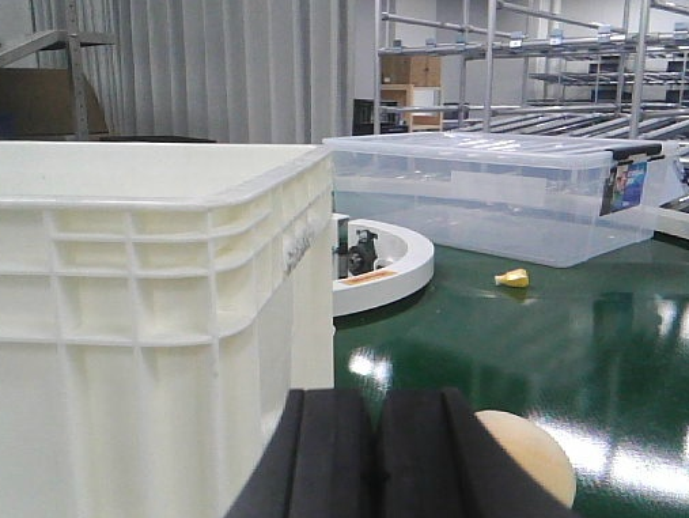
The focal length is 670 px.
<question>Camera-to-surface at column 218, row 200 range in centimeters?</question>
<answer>Roughly 24.8 cm from the viewpoint.</answer>
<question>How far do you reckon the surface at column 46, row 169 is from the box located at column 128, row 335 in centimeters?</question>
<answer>Around 33.1 cm.</answer>
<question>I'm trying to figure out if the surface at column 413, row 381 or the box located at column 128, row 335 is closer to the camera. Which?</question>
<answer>That would be the box located at column 128, row 335.</answer>
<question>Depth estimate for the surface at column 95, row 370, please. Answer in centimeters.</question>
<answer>I'd estimate 26.2 cm.</answer>
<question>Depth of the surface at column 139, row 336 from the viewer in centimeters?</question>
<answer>About 25.4 cm from the camera.</answer>
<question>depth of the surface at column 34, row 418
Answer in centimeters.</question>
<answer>It's 27.0 cm away.</answer>
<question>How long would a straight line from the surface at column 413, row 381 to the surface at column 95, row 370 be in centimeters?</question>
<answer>They're about 41.0 cm apart.</answer>
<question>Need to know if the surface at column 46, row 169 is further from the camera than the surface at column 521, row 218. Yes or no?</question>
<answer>No</answer>
